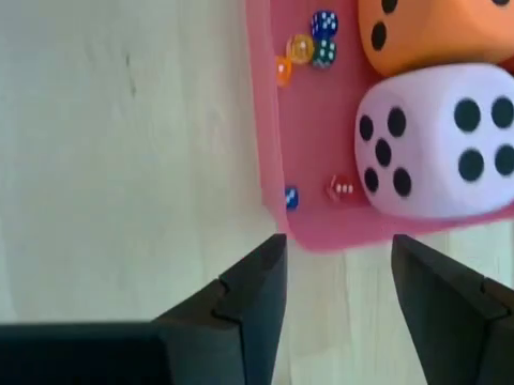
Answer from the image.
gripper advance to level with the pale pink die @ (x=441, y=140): 7.9cm
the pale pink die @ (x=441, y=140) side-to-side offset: 5.6cm to the right
